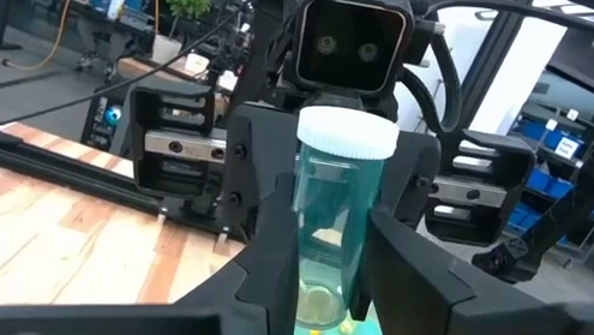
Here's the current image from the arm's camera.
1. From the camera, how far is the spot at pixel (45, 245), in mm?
493 millimeters.
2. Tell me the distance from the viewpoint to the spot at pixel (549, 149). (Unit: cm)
443.3 centimeters.
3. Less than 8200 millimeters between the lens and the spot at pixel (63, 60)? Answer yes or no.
Yes.
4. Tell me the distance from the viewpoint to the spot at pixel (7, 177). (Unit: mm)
592 millimeters.
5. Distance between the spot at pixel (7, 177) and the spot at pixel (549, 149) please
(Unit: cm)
509.1 centimeters.
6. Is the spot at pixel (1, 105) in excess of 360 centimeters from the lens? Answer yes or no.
No.
